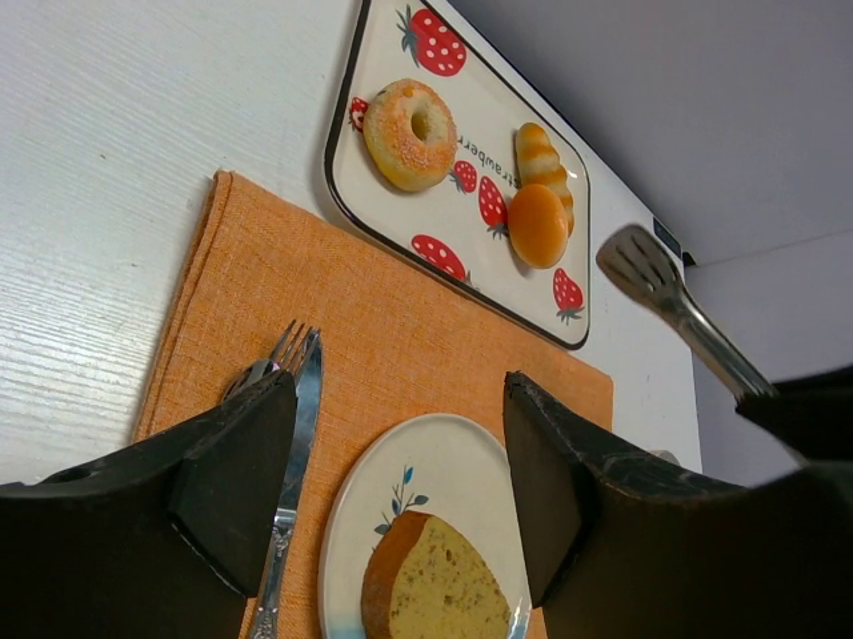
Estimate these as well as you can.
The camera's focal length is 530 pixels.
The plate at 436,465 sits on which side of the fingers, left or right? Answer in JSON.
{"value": "right"}
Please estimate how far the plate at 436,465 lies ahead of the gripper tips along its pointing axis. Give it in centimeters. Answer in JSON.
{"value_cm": 8.2}
